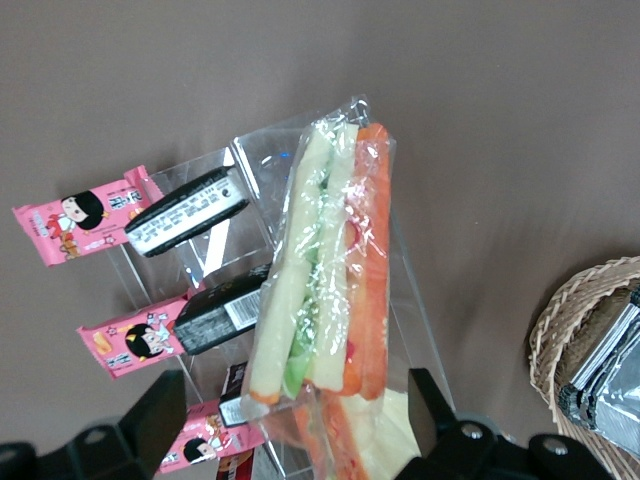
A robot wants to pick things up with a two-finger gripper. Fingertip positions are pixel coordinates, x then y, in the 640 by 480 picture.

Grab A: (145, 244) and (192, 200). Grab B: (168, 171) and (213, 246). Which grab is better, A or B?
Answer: B

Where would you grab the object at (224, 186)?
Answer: [[191, 166], [215, 238]]

